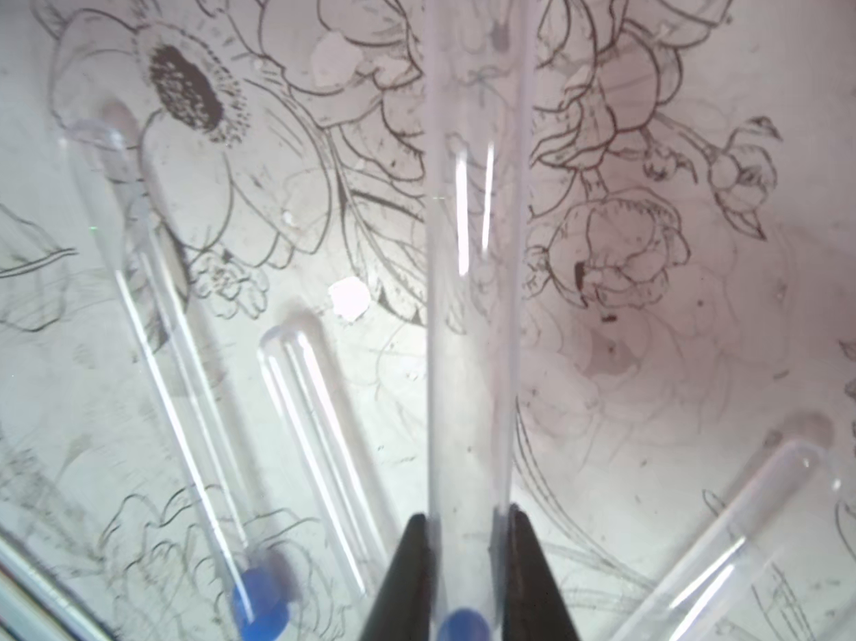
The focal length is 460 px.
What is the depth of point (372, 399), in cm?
13.6
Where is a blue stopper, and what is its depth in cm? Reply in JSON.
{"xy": [260, 630], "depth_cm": 15.3}
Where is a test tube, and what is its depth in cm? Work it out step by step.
Pixel: (132, 239)
Opposite edges: (90, 122), (278, 636)
Size in pixels = sqrt((278 - 90)^2 + (636 - 122)^2) = 547 px
True size ≈ 16.1 cm
Depth = focal length * true size / size in pixels = 460 * 16.1 / 547 = 13.5 cm
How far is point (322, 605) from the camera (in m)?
0.163
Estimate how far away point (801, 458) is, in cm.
11.8
